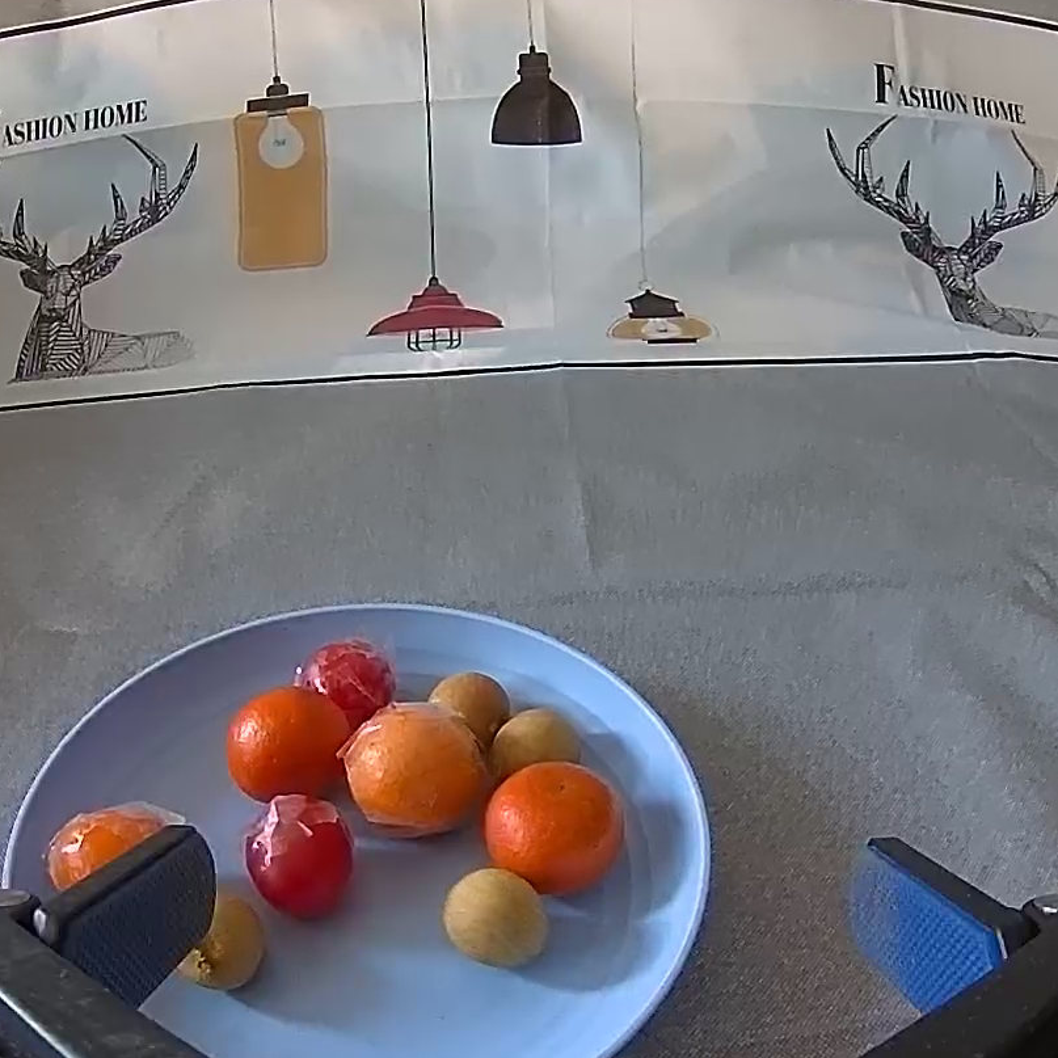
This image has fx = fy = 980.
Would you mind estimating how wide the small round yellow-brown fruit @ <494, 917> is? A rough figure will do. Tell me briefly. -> About 3 cm, judging by the image.
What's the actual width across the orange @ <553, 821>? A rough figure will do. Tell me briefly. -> Looks like 4 cm.
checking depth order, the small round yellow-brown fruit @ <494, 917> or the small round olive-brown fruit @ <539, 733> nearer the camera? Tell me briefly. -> The small round yellow-brown fruit is the nearer one.
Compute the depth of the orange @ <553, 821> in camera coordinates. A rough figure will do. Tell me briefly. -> Estimated at 26 cm.
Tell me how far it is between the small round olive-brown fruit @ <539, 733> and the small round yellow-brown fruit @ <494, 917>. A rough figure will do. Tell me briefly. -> Looks like 7 cm.
